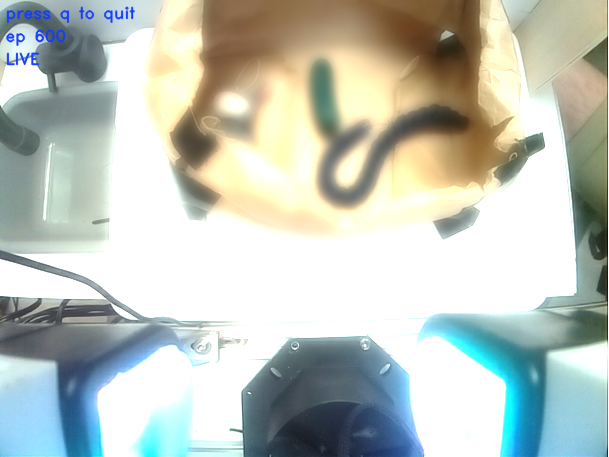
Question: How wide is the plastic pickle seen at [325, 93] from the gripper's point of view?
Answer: Approximately 0.8 in.

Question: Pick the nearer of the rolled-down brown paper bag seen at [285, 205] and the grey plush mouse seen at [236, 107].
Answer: The rolled-down brown paper bag.

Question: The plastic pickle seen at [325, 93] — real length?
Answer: Approximately 2.9 in.

